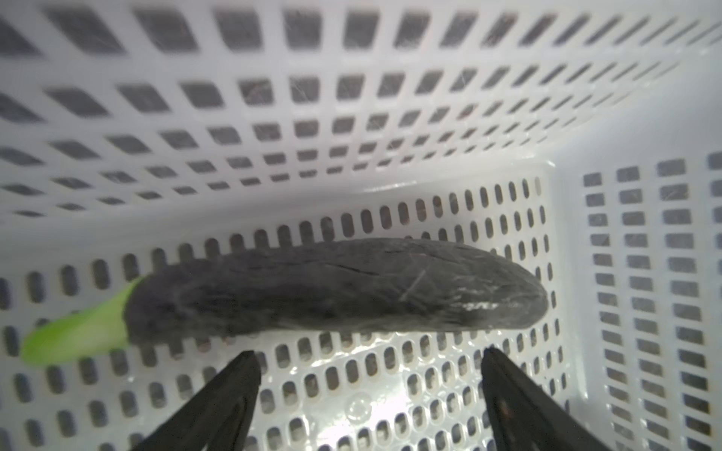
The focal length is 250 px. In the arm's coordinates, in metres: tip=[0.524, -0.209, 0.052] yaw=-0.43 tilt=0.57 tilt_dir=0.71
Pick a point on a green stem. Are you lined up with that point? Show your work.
Green stem: pixel (84, 332)
Spot straight below the gripper: (350, 343)
Offset right in the picture ≈ -0.095 m
Offset up in the picture ≈ 0.016 m
Picture right, in the arm's axes = (cos(yaw), sin(yaw)) = (cos(-0.43), sin(-0.43)) = (0.909, -0.417)
Picture up, in the arm's axes = (-sin(yaw), cos(yaw)) = (0.417, 0.909)
Move = offset right × picture right + offset up × picture up = -0.095 × (0.909, -0.417) + 0.016 × (0.417, 0.909) = (-0.080, 0.054) m
Goal = tip + move = (0.524, -0.209) + (-0.080, 0.054) = (0.444, -0.155) m
Distance to move = √((-0.080)² + 0.054²) = 0.097 m
Lined up (within 0.02 m)? 0.097 ≥ 0.02, so no
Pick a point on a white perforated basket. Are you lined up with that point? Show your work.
White perforated basket: pixel (390, 117)
Spot straight below the gripper: (350, 343)
Offset right in the picture ≈ 0.001 m
Offset up in the picture ≈ 0.079 m
Picture right, in the arm's axes = (cos(yaw), sin(yaw)) = (cos(-0.43), sin(-0.43)) = (0.909, -0.417)
Picture up, in the arm's axes = (-sin(yaw), cos(yaw)) = (0.417, 0.909)
Move = offset right × picture right + offset up × picture up = 0.001 × (0.909, -0.417) + 0.079 × (0.417, 0.909) = (0.034, 0.071) m
Goal = tip + move = (0.524, -0.209) + (0.034, 0.071) = (0.558, -0.138) m
Distance to move = √(0.034² + 0.071²) = 0.079 m
Lined up (within 0.02 m)? 0.079 ≥ 0.02, so no
